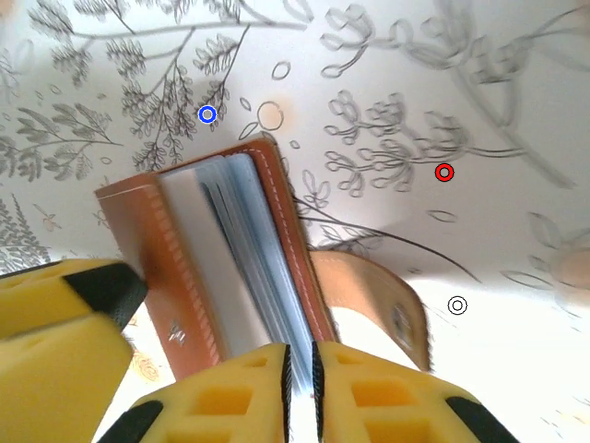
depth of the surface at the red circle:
9.5 centimeters
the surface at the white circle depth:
10.7 centimeters
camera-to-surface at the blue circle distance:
12.3 centimeters
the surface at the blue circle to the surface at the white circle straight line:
10.1 centimeters
